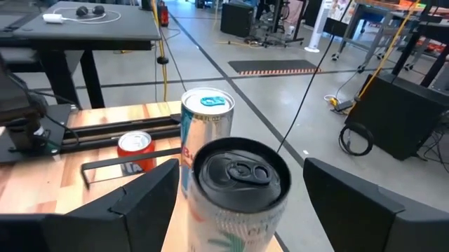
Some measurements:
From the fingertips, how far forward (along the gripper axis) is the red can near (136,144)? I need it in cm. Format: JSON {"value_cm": 26.4}
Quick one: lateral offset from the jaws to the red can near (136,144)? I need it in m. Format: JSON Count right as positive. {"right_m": -0.161}
